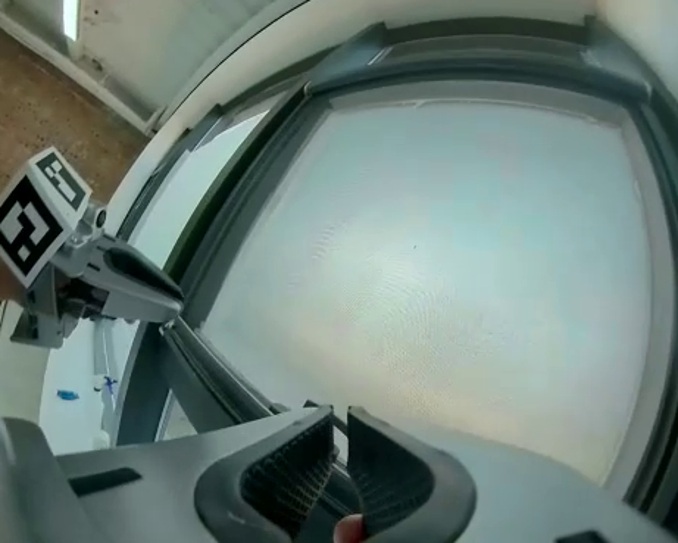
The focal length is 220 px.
> Range to pixel 313,290, in centimeters?
37.9 centimeters.
> Measure pixel 418,308 to pixel 244,105, straight line. In centimeters, please.
202.2 centimeters.
> Distance from camera to pixel 397,150: does it exceed 90 centimeters?
No.
> Along the camera's viewing axis, how much farther is pixel 171,228 than pixel 418,308, in centimeters?
63.4 centimeters.
